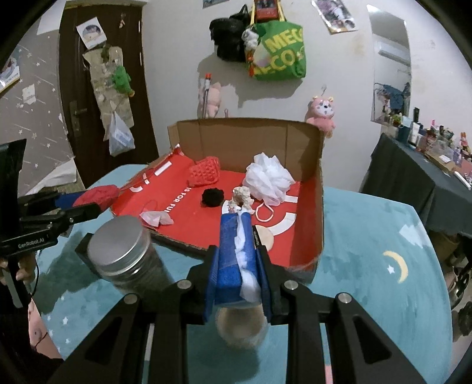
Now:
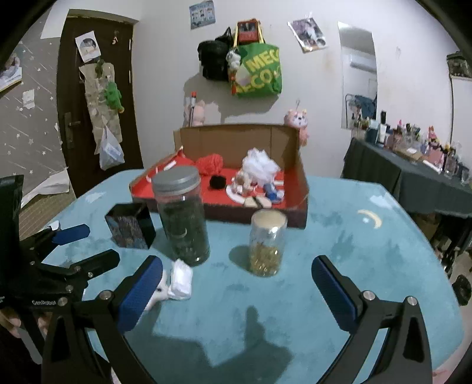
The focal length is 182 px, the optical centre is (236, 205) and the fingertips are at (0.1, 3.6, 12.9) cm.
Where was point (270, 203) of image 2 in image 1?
[272, 238]
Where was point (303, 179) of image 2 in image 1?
[320, 214]
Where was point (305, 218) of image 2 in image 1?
[312, 276]
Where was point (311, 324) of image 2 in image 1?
out of view
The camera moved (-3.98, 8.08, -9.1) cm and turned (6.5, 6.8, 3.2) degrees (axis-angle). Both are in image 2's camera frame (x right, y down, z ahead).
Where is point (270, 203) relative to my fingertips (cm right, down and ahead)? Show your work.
Match in image 1: (272, 238)
Lens distortion: small
With the camera's turn undone = (272, 238) rotated by (-6.5, -6.8, -3.2) degrees = (253, 258)
Shift in y = 258 - 203 = 55 px
Pixels from centre = 258 - 205 = 53 px
Depth = (focal length × move down - pixels from centre × move ahead) / shift = (182 × 8.08 - 53 × (-9.1)) / 55 = (1470.56 - (-482.3)) / 55 = 1952.86 / 55 = 35.5 cm
Right of the camera ≈ 6.8 cm
Down from the camera ≈ -0.4 cm
From the fingertips = (right, down, depth) - fingertips = (6.8, -0.4, 35.5) - (0.1, 3.6, 12.9) = (6.7, -4.0, 22.6) cm
Is that point where the fingertips would close? no
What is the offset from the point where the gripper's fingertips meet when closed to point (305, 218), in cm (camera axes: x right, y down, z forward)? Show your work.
Match in image 1: (312, 276)
Lens distortion: too large to triangulate
Depth by eye ≈ 28.0 cm
Right of the camera ≈ 11.3 cm
Down from the camera ≈ 2.1 cm
From the fingertips = (right, down, depth) - fingertips = (11.3, 2.1, 28.0) - (0.1, 3.6, 12.9) = (11.2, -1.5, 15.1) cm
Is that point where the fingertips would close? no
